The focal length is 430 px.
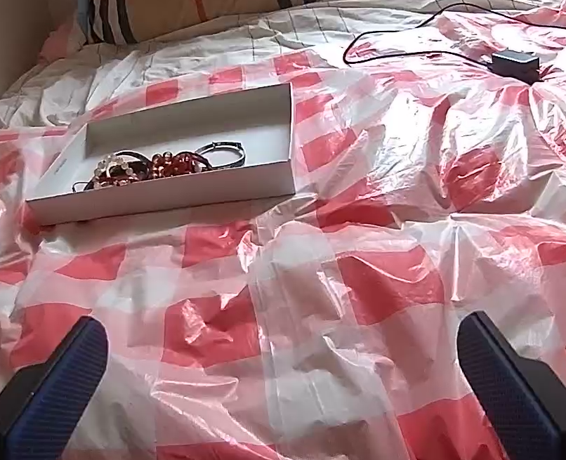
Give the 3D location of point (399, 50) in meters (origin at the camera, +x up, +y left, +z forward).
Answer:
(0.287, -0.189, 0.638)

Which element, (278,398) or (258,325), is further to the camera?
(258,325)

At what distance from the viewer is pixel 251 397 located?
204 mm

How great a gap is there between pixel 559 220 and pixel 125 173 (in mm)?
417

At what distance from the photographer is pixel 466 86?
1.463 ft

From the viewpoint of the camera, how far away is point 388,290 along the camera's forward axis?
0.23 m

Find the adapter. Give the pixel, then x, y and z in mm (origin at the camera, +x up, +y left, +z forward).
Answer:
(515, 65), at (217, -316, 492)

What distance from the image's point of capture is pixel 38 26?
3.795ft

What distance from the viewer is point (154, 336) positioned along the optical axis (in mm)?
245

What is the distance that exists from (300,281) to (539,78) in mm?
474

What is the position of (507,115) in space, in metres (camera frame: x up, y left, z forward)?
(0.108, -0.219, 0.370)

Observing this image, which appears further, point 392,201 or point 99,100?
point 99,100

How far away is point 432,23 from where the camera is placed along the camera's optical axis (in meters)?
0.70

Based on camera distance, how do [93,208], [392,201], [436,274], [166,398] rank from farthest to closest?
[93,208] > [392,201] > [436,274] > [166,398]

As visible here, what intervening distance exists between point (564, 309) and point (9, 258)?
18.45 inches

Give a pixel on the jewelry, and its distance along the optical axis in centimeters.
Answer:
[160, 166], 44.5 centimeters

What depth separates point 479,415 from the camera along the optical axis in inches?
6.68

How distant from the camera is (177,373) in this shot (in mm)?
216

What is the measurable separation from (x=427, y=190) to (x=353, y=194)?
0.06 metres
